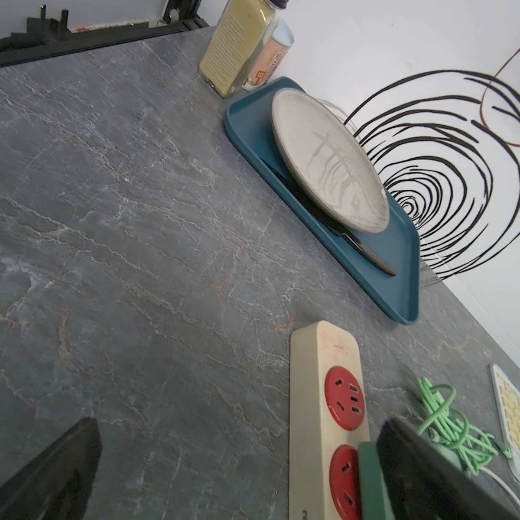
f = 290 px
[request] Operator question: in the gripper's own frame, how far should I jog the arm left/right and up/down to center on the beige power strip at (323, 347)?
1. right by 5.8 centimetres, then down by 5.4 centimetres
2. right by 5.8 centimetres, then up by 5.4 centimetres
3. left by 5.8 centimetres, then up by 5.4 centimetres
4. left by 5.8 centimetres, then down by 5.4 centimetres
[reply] 1.
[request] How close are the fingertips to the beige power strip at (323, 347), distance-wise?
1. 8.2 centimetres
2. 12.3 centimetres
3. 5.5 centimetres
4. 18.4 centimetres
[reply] 2.
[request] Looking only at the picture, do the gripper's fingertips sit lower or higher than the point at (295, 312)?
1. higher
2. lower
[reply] 2.
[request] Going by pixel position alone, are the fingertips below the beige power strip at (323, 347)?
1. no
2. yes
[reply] 2.
